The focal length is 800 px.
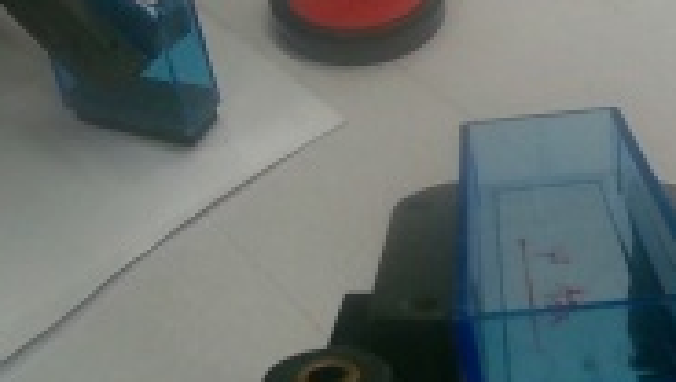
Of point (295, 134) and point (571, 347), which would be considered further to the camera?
point (295, 134)

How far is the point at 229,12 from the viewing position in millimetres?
338

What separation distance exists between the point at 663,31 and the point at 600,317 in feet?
0.84

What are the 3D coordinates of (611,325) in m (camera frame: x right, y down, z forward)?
(0.026, 0.013, 0.074)

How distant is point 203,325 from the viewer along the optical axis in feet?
0.79

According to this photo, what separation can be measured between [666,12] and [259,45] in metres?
0.16

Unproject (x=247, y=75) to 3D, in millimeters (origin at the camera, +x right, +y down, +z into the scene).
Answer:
(-32, -43, 311)

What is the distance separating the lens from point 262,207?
10.48 inches

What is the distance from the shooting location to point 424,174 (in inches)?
10.49

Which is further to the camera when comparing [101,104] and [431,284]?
[101,104]

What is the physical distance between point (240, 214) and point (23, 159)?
8.3 centimetres

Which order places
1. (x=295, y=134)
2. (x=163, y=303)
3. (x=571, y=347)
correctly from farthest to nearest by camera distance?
(x=295, y=134), (x=163, y=303), (x=571, y=347)

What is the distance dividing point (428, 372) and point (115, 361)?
17.6cm

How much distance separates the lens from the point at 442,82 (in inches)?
11.60

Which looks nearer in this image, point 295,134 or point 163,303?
point 163,303

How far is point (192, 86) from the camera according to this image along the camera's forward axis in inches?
10.87

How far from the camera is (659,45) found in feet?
0.96

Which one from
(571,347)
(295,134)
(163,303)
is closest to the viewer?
(571,347)

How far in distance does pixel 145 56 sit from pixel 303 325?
0.10 meters

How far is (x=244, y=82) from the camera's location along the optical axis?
1.010ft

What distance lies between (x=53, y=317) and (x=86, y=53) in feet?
0.26

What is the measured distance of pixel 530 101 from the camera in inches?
11.10

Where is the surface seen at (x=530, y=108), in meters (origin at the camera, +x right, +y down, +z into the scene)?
(0.069, -0.030, 0.280)
